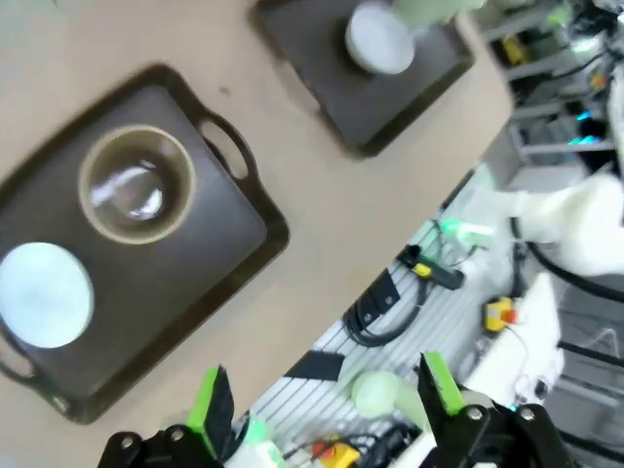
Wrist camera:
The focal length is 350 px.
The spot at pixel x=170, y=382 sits 0.418 m from the camera.
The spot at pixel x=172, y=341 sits 0.395 m from the camera.
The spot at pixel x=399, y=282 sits 0.759 m from the camera.
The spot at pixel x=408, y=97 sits 0.547 m from the camera.
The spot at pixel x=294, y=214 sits 0.478 m from the camera.
